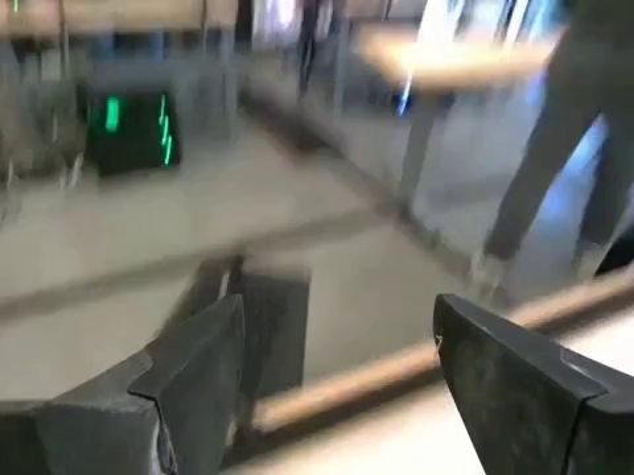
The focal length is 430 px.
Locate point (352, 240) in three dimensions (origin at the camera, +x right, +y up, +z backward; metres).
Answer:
(0.161, -0.015, -2.000)

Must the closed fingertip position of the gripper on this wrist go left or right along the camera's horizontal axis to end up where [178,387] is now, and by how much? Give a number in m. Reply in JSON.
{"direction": "left", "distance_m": 0.027}

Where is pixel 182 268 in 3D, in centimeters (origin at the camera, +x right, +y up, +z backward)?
(-59.8, -13.8, -188.3)

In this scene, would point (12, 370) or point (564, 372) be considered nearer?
point (564, 372)

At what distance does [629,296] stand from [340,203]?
70.07 inches

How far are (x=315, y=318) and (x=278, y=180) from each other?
1137mm

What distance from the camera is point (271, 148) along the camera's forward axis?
9.212 ft

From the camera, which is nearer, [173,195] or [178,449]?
[178,449]

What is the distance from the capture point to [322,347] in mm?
1458

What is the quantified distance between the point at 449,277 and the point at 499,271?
232mm

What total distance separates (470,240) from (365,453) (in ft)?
5.98

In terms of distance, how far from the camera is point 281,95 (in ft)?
11.03

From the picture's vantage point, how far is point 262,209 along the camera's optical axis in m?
2.22

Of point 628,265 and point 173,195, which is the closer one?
point 628,265

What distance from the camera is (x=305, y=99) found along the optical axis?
335.1 centimetres

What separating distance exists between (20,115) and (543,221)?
296.6 centimetres

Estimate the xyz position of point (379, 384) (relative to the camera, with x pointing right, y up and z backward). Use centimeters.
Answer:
(6.2, -14.7, -42.7)

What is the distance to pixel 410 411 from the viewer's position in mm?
405

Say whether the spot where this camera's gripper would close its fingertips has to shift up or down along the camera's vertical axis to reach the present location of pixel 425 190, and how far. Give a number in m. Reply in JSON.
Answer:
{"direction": "up", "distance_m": 0.287}

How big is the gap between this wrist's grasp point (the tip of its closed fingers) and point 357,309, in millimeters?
1535

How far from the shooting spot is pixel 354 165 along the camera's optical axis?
2.67 m

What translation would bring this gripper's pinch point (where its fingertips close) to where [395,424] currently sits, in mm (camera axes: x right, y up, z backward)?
(66, -152, -283)

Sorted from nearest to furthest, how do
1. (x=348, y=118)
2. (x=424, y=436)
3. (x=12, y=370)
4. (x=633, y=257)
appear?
(x=424, y=436) < (x=633, y=257) < (x=12, y=370) < (x=348, y=118)

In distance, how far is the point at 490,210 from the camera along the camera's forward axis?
2.30 metres

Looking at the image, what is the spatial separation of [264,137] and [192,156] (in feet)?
1.73

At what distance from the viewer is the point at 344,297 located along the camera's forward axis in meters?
1.67

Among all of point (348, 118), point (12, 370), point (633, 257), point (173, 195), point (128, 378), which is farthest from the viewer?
point (348, 118)
